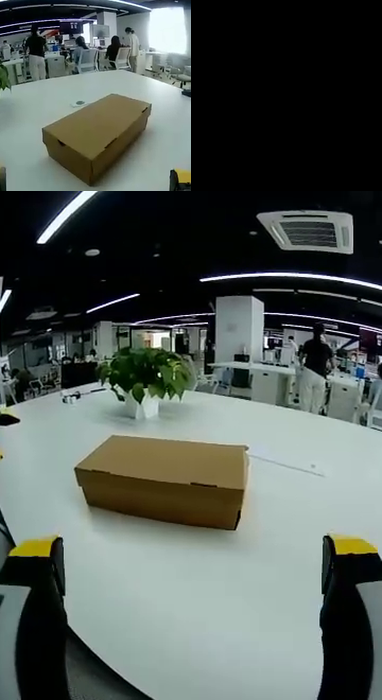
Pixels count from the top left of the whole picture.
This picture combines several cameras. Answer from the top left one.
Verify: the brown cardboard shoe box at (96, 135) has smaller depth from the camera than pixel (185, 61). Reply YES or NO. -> YES.
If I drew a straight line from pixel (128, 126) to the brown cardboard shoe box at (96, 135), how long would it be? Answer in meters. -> 0.081 meters.
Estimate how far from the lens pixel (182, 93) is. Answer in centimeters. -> 78.9 centimeters.
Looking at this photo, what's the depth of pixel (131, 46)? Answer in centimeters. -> 335.9 centimeters.
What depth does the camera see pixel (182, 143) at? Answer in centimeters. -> 38.2 centimeters.
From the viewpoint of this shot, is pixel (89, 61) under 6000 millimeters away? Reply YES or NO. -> YES.
